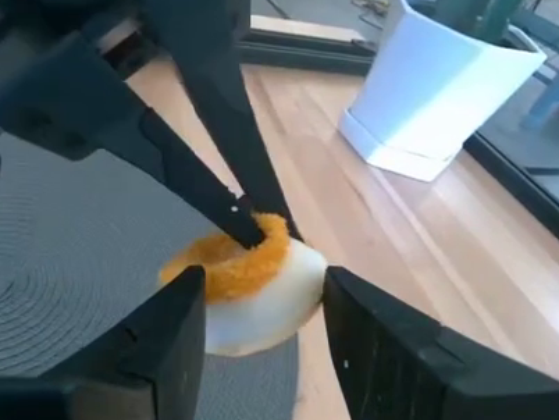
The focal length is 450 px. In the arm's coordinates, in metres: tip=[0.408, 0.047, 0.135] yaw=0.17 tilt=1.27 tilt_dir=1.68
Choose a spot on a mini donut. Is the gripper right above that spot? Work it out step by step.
Mini donut: pixel (244, 294)
Spot straight below the gripper: (260, 298)
Gap right in the image ≈ -0.004 m
Gap up in the image ≈ 0.001 m
Image right, in the arm's axes = (cos(yaw), sin(yaw)) = (cos(0.17), sin(0.17)) = (0.986, 0.169)
Image up, in the arm's axes = (-sin(yaw), cos(yaw)) = (-0.169, 0.986)
Move = gap right × image right + gap up × image up = -0.004 × (0.986, 0.169) + 0.001 × (-0.169, 0.986) = (-0.004, 0.000) m
New position = tip + move = (0.408, 0.047) + (-0.004, 0.000) = (0.404, 0.047) m
Length of the move = √((-0.004)² + 0.000²) = 0.004 m
Lined up (within 0.02 m)? 0.004 < 0.02, so yes
